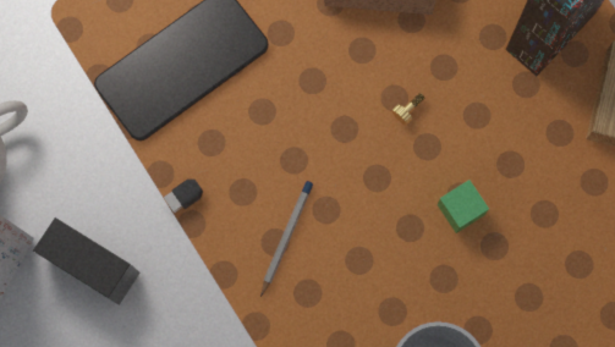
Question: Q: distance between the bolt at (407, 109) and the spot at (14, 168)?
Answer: I get 35.7 cm.

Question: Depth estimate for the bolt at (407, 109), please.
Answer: Its depth is about 107.9 cm.

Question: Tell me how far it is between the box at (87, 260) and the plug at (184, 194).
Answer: Around 10.5 cm.

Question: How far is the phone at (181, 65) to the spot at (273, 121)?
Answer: I'd say 9.7 cm.

